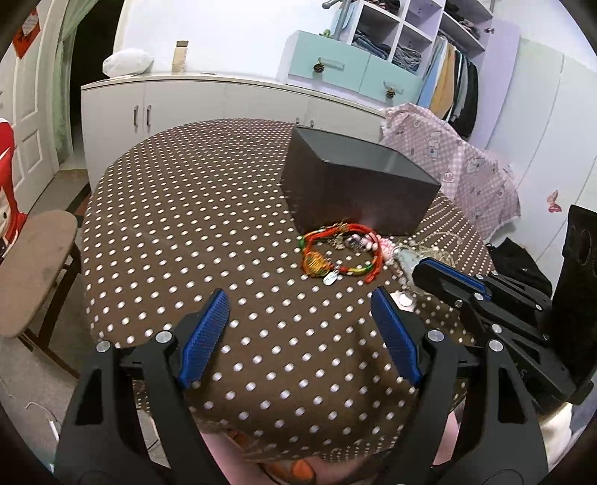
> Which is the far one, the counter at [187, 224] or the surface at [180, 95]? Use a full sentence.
Of the pair the counter at [187, 224] and the surface at [180, 95], the one farther out is the surface at [180, 95].
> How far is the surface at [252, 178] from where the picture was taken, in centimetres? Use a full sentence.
In this image, the depth of the surface at [252, 178] is roughly 24.8 cm.
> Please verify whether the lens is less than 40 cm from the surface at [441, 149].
no
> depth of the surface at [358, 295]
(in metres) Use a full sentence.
From the viewpoint of this photo, the surface at [358, 295] is 0.155 m away.
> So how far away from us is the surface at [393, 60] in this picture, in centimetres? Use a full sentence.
The surface at [393, 60] sits 91.4 cm from the camera.
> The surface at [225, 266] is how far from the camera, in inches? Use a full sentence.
Along the camera's viewing axis, the surface at [225, 266] is 5.7 in out.
